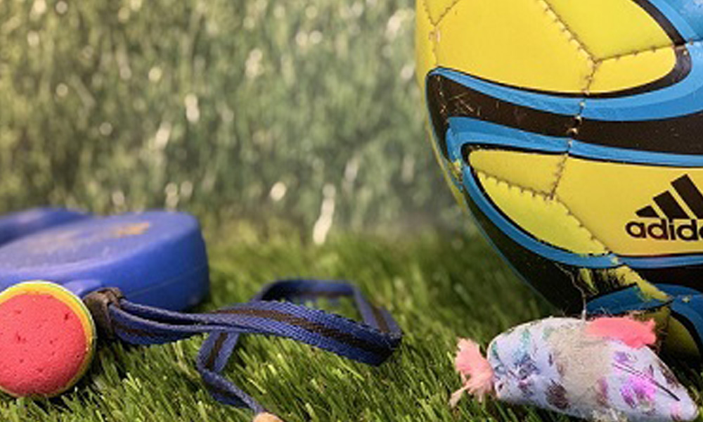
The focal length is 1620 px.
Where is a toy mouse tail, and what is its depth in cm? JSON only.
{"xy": [472, 371], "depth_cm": 51.7}
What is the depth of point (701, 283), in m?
0.512
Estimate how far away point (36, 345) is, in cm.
54.1
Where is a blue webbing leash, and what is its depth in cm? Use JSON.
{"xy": [255, 322], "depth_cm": 53.7}
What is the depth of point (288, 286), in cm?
65.0
